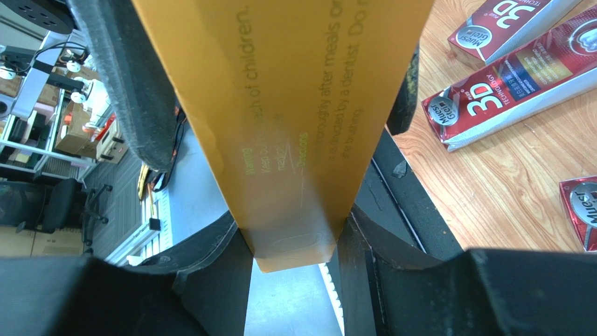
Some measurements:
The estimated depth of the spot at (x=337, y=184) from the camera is 9.1 centimetres.
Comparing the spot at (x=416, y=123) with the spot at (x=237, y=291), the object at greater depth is the spot at (x=416, y=123).
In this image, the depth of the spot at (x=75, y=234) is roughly 339.9 centimetres.
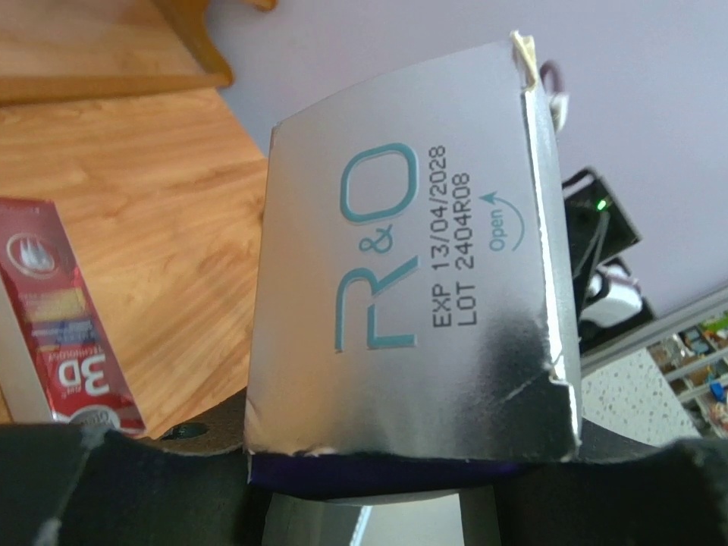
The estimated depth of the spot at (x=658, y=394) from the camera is 220.1 centimetres.
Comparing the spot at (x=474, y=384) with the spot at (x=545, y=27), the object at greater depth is the spot at (x=545, y=27).
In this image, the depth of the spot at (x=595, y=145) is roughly 72.3 centimetres.
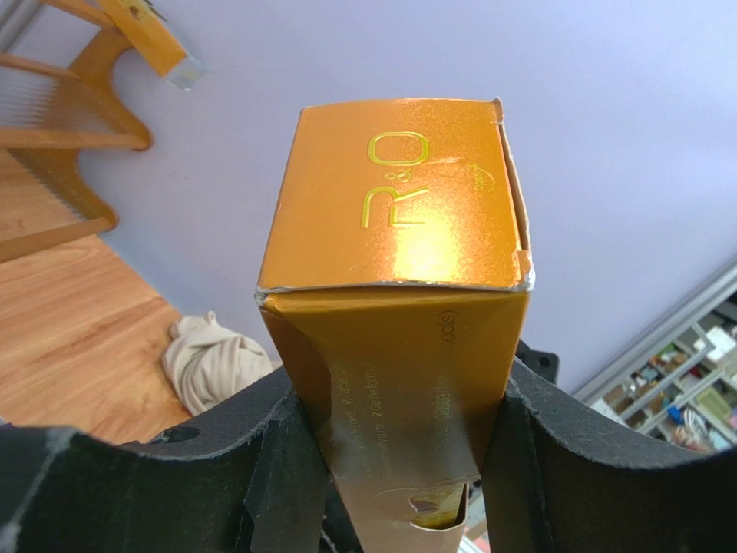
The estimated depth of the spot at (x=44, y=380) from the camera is 52.8 centimetres.
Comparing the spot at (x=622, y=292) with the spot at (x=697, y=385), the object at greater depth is the spot at (x=697, y=385).
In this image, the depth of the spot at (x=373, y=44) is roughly 72.5 centimetres.
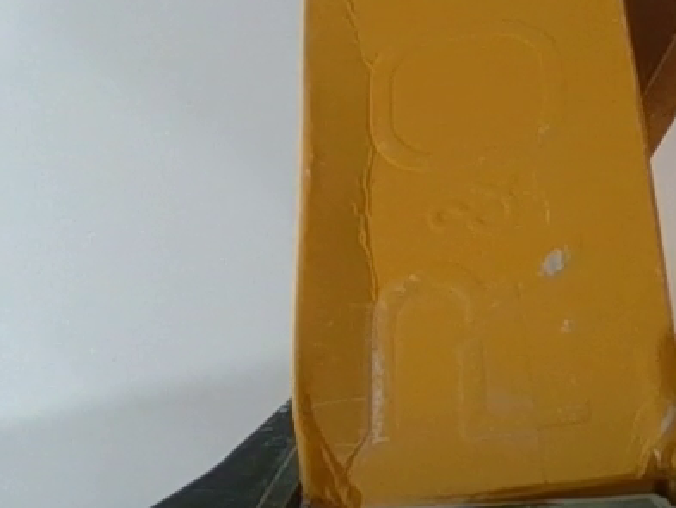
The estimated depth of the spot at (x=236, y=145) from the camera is 59.1 centimetres.
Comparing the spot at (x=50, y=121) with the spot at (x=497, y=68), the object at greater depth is the spot at (x=50, y=121).
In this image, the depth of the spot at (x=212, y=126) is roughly 57.7 centimetres.
